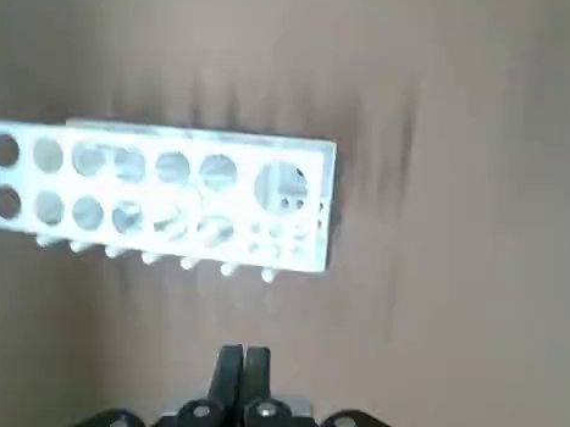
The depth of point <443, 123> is 327 mm.
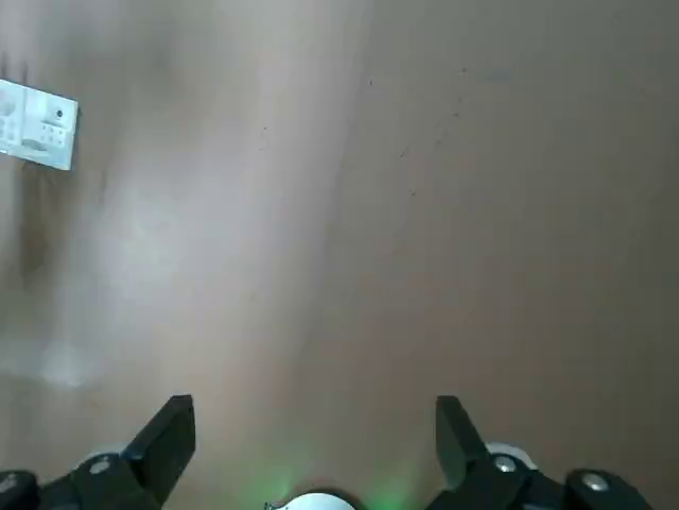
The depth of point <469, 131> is 544 mm.
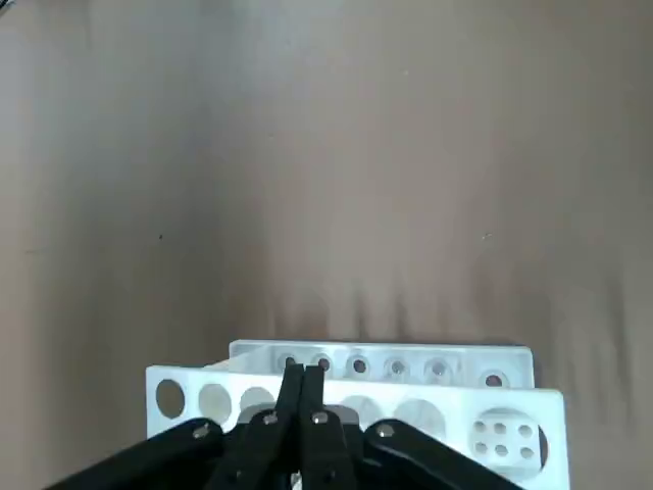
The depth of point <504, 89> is 262 mm.
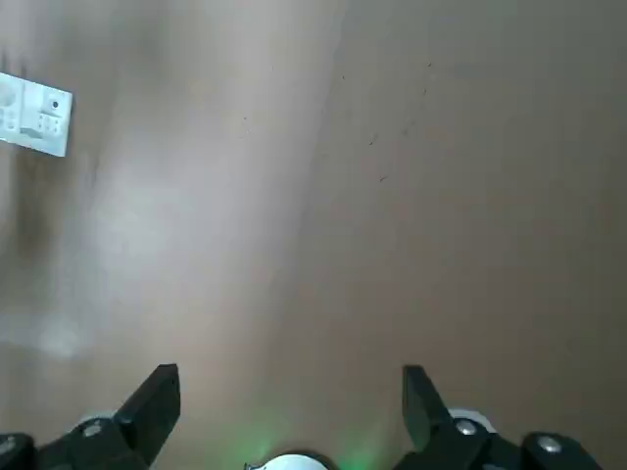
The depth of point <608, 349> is 589 mm.
